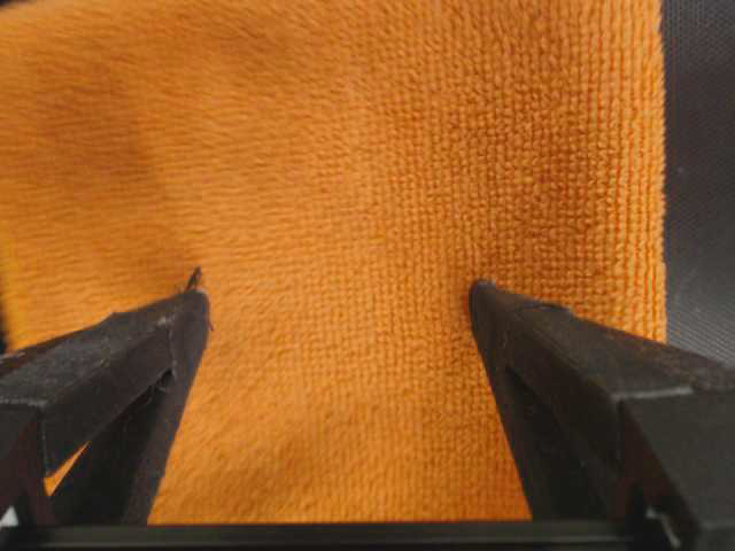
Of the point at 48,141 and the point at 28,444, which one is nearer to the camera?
the point at 28,444

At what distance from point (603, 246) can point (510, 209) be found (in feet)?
0.07

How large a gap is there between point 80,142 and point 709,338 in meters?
0.16

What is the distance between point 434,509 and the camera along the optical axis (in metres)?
0.18

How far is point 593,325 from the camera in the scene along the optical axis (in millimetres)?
127

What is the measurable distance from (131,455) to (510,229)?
0.09 meters

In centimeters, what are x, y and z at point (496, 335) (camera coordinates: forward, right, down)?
(14.6, 2.8, 1.3)

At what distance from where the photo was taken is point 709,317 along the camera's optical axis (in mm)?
176

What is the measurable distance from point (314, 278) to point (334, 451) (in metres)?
0.04

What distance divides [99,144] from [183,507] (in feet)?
0.30

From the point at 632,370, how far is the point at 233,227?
0.10 metres

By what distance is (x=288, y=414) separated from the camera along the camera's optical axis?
7.08 inches

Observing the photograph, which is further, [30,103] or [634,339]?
[30,103]

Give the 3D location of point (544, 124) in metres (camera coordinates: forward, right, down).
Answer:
(0.155, 0.040, -0.031)

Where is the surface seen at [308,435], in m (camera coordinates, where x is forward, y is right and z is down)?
(0.180, -0.011, 0.041)

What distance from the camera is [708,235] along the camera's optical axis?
0.17 m

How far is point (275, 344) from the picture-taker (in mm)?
177

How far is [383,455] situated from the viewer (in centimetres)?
17.9

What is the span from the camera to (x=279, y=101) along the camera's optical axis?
0.17 metres

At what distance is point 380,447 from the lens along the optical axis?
178 mm

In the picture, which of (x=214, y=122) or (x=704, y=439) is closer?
(x=704, y=439)
